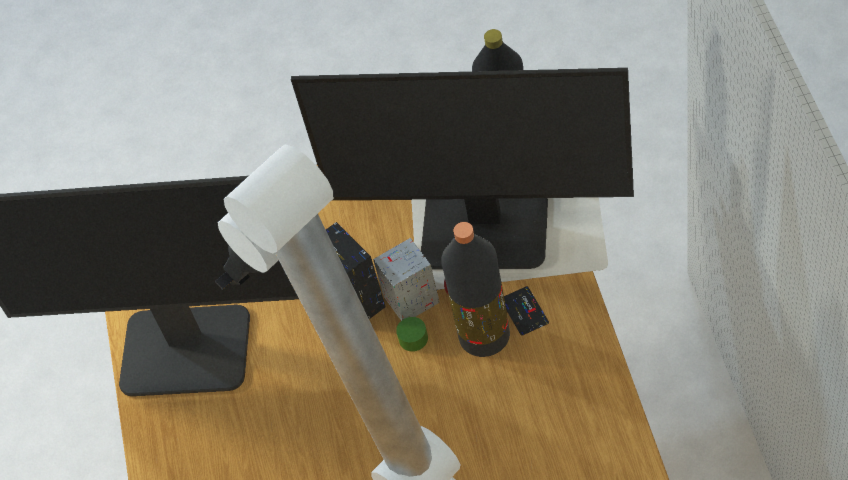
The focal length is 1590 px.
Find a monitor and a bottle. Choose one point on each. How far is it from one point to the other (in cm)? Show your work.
Monitor: at (473, 147), depth ≈ 262.4 cm
Bottle: at (475, 292), depth ≈ 251.6 cm
Offset in the image plane ≈ 23.5 cm
Depth offset = 262.4 - 251.6 = 10.8 cm
Straight-line distance = √(offset in the image plane² + depth offset²) = √(23.5² + 10.8²) = 25.9 cm
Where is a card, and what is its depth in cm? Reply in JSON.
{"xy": [525, 311], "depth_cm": 271.8}
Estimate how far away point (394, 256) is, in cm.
267.3
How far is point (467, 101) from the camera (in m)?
2.527
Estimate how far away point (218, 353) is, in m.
2.743
